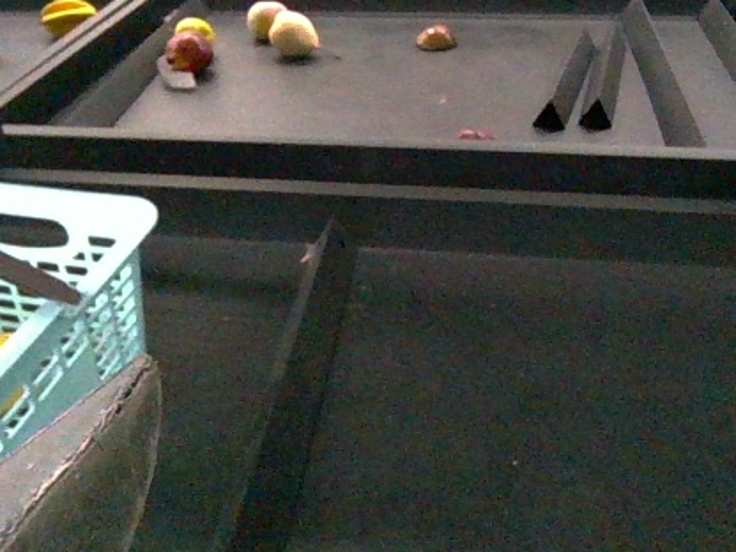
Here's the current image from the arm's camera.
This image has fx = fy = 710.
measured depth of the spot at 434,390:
0.648 meters
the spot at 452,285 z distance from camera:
0.764 meters
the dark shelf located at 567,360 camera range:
0.669 meters
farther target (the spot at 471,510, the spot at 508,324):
the spot at 508,324
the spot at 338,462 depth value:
0.589 meters
